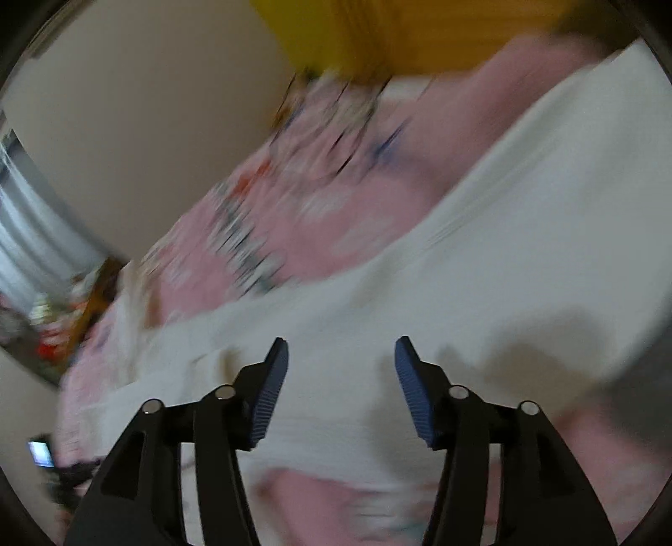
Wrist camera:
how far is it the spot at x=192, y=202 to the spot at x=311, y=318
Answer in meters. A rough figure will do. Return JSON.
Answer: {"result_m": 1.42}
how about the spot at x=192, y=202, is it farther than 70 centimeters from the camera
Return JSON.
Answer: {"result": true}
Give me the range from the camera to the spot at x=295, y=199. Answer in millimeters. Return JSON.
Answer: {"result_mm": 466}
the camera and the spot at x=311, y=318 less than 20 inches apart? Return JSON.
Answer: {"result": true}
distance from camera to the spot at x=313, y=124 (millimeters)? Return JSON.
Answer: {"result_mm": 657}
